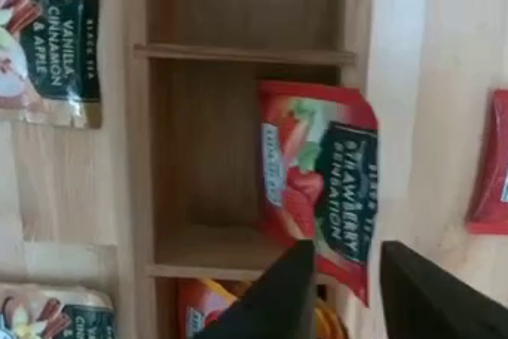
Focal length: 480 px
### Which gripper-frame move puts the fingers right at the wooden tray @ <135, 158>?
2.6 in left, then 0.2 in up, then 2.3 in forward

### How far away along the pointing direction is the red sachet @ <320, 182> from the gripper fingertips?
about 2.2 in

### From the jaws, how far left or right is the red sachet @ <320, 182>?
0.2 in left

